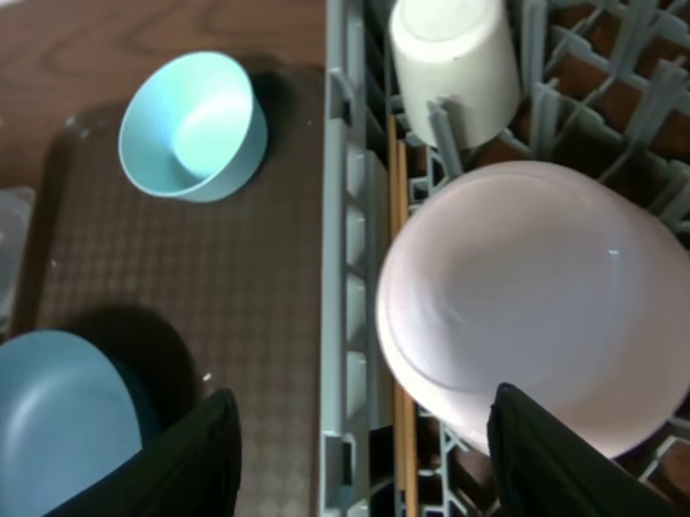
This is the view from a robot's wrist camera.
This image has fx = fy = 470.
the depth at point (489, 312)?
161 millimeters.

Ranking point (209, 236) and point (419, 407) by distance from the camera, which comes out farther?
Point (209, 236).

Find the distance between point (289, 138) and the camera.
376 millimeters.

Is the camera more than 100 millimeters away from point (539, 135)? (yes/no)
Yes.

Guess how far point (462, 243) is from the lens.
171 millimeters.

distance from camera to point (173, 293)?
378 millimeters.

